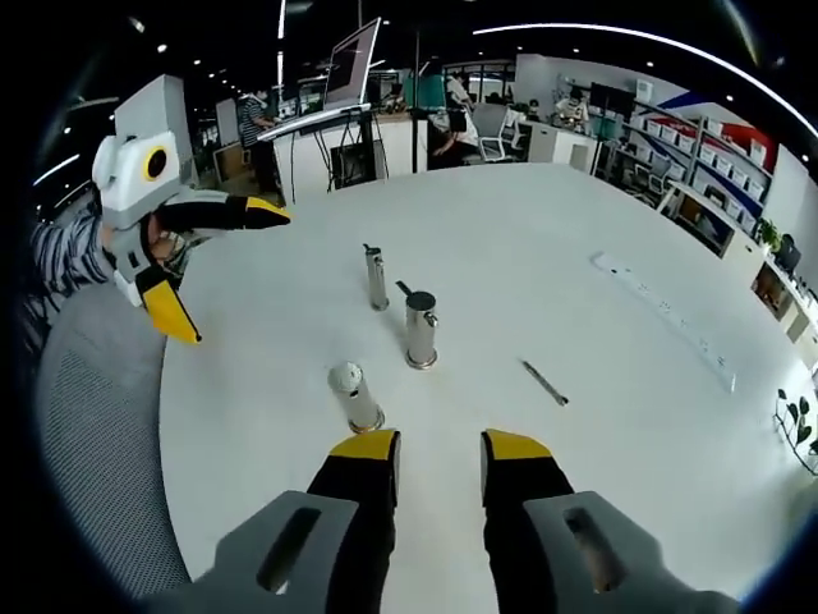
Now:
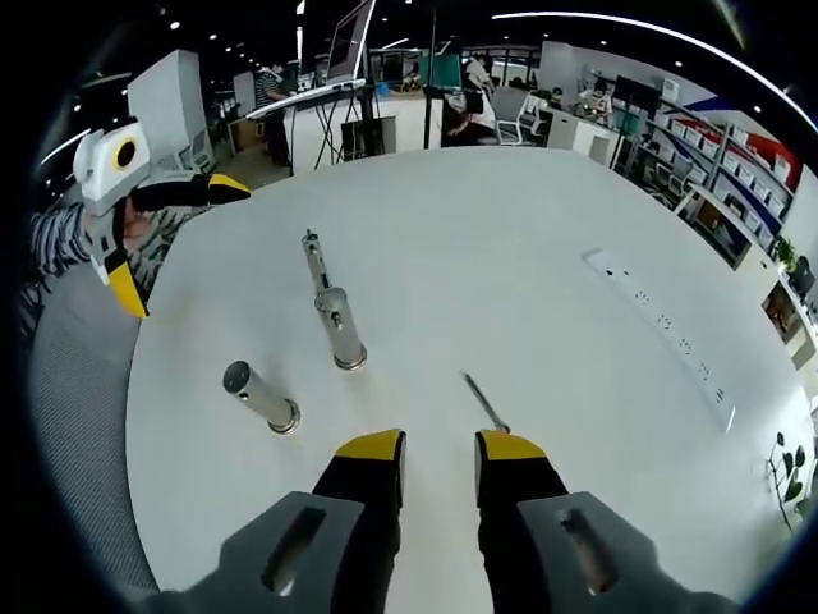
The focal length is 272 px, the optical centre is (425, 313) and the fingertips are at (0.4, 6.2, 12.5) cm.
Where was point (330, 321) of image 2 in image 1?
[421, 321]
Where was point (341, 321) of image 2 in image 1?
[433, 320]
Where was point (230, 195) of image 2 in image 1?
[268, 219]
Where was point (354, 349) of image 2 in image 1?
[428, 349]
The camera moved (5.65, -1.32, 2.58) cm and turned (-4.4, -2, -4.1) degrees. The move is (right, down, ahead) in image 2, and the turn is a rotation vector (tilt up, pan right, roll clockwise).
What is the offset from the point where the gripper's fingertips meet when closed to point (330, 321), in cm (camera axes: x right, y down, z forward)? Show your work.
Same point in image 1: (421, 321)
Lens distortion: small
Corrected for the turn = (421, 321) rotated by (4.4, 2, 4.1) degrees = (431, 300)
Parallax in x = 431 - 330 = 101 px
Pixels from centre = 431 - 425 = 6 px
Depth = (focal length × move right - pixels from centre × move ahead) / parallax = (272 × 5.65 - 6 × 2.58) / 101 = (1536.8 - 15.48) / 101 = 1521.32 / 101 = 15.1 cm
Right of the camera ≈ -5.5 cm
Down from the camera ≈ 0.5 cm
Offset = (right, down, depth) - fingertips = (-5.5, 0.5, 15.1) - (0.4, 6.2, 12.5) = (-5.9, -5.7, 2.6) cm
Would closing now pinch that exact spot? no
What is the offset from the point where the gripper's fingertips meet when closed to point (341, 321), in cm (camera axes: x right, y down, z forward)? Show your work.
Same point in image 1: (433, 320)
Lens distortion: small
Corrected for the turn = (433, 320) rotated by (4.4, 2, 4.1) degrees = (443, 300)
Parallax in x = 443 - 341 = 102 px
Pixels from centre = 443 - 425 = 18 px
Depth = (focal length × move right - pixels from centre × move ahead) / parallax = (272 × 5.65 - 18 × 2.58) / 102 = (1536.8 - 46.44) / 102 = 1490.36 / 102 = 14.6 cm
Right of the camera = (x - centre x) × depth / focal length = (341 - 425) × 14.6 / 272 = -4.5 cm
Down from the camera = (y - centre y) × depth / focal length = (321 - 313) × 14.6 / 272 = 0.4 cm
Offset = (right, down, depth) - fingertips = (-4.5, 0.4, 14.6) - (0.4, 6.2, 12.5) = (-4.9, -5.8, 2.1) cm
Would closing now pinch that exact spot? no
